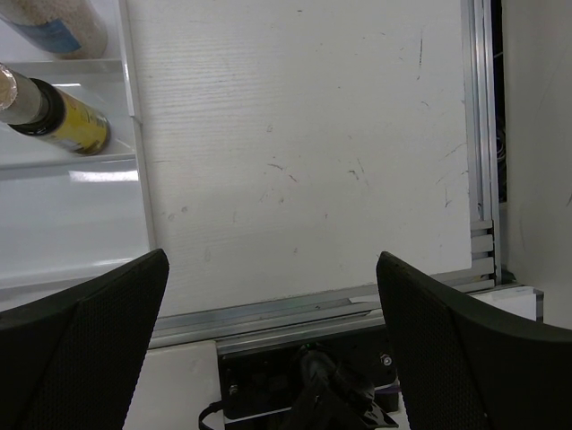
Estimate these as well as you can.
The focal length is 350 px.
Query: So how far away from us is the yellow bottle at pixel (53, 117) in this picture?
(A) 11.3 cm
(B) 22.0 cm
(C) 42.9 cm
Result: B
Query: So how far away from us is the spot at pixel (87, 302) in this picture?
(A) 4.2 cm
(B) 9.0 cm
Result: B
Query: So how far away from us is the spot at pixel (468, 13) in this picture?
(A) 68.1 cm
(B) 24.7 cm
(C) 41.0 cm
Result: C
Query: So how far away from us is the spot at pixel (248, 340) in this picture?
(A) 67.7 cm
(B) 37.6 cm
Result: B
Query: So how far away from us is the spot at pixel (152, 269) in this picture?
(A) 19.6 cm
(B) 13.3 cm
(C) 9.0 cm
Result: B
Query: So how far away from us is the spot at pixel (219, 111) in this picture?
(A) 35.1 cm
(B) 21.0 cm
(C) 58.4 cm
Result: A
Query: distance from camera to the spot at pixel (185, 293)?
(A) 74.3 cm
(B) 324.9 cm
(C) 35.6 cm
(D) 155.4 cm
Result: C
